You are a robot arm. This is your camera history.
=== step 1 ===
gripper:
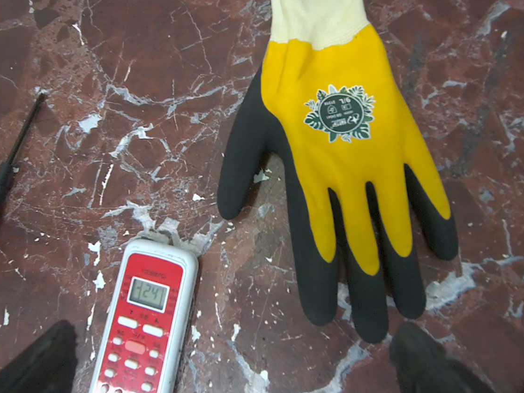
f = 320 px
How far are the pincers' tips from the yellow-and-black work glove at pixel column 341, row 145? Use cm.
13.9
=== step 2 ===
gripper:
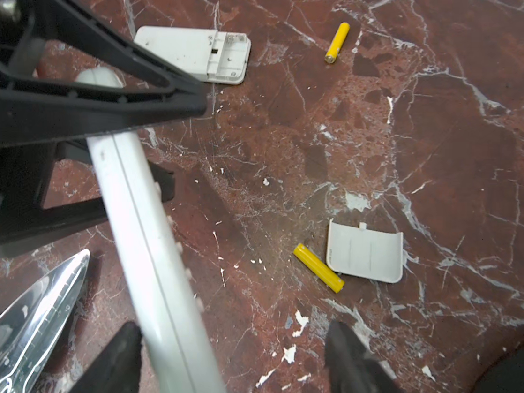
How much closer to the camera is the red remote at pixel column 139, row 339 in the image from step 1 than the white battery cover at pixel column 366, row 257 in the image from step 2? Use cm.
4.5
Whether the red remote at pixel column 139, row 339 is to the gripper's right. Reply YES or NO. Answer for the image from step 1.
NO
